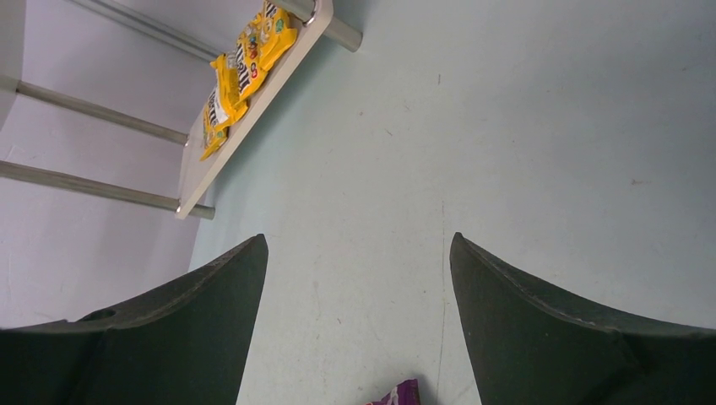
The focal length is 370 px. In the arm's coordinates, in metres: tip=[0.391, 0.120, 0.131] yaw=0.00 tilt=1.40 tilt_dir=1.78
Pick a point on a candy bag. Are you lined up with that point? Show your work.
Candy bag: at (279, 35)
Spot straight below the gripper: (513, 281)
Gap right in the picture ≈ -0.172 m
Gap up in the picture ≈ 0.284 m
Picture right, in the arm's axes = (cos(yaw), sin(yaw)) = (cos(0.00), sin(0.00)) = (1.000, 0.000)
Picture up, in the arm's axes = (-sin(yaw), cos(yaw)) = (0.000, 1.000)
Move = gap right × picture right + gap up × picture up = -0.172 × (1.000, 0.000) + 0.284 × (0.000, 1.000) = (-0.172, 0.284) m
Target = tip + move = (0.391, 0.120) + (-0.172, 0.284) = (0.219, 0.404) m
Length of the move = √((-0.172)² + 0.284²) = 0.332 m
Lined up (within 0.02 m)? 0.332 ≥ 0.02, so no
